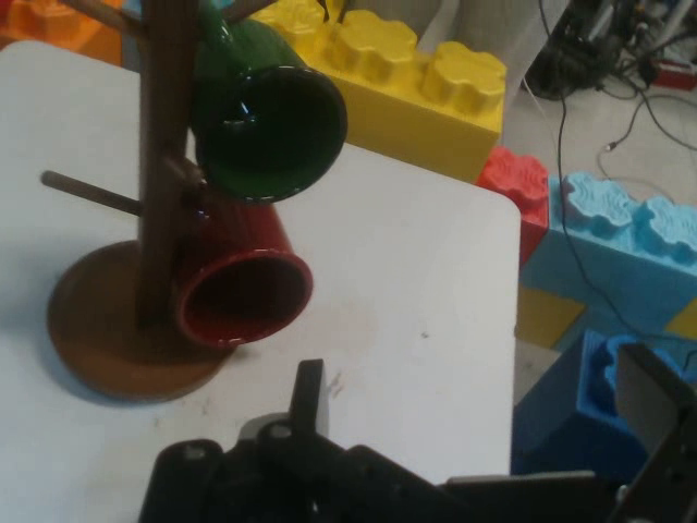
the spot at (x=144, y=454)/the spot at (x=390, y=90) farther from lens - The spot at (x=390, y=90)
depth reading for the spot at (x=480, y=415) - 56 cm
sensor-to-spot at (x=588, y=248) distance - 114 cm
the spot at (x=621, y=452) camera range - 90 cm
